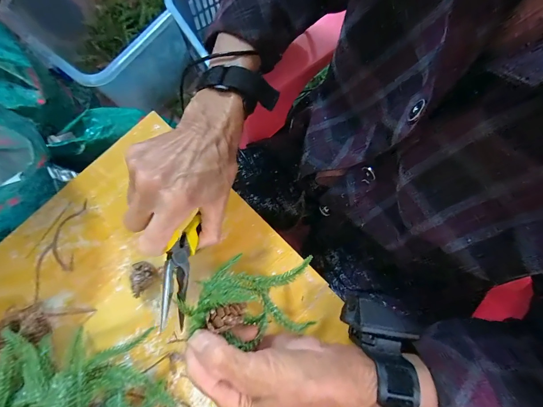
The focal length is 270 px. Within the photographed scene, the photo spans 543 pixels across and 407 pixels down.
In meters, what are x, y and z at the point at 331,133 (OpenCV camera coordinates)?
(0.070, -0.081, 0.318)

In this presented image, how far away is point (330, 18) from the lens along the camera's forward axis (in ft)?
1.111

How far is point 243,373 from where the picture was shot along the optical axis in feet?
0.599

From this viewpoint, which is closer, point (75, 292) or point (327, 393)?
point (327, 393)

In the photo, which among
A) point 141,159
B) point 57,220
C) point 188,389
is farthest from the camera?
point 57,220

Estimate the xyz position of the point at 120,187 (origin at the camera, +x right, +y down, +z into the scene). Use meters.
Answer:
(-0.180, -0.019, 0.326)

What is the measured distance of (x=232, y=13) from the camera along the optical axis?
0.262 m

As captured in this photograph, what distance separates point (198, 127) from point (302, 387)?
8.37 inches

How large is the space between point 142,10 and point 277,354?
937 millimetres

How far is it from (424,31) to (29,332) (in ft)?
1.460

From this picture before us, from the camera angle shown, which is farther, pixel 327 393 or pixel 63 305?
pixel 63 305

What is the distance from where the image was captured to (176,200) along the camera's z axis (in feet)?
0.683

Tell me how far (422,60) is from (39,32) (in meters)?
0.988

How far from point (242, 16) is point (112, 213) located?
25.2 centimetres

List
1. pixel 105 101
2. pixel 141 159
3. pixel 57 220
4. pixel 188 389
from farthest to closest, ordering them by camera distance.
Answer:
pixel 105 101 > pixel 57 220 > pixel 188 389 > pixel 141 159

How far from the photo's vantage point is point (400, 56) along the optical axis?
0.740 ft

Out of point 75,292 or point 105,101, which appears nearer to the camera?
point 75,292

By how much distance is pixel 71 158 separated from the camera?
0.542 meters

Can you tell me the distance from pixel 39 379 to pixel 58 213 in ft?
0.562

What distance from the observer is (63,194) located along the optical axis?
1.044 feet

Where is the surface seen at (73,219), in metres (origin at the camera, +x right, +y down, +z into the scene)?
(-0.226, 0.018, 0.311)

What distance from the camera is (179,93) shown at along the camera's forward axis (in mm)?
897

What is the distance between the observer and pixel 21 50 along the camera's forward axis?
55.2 cm
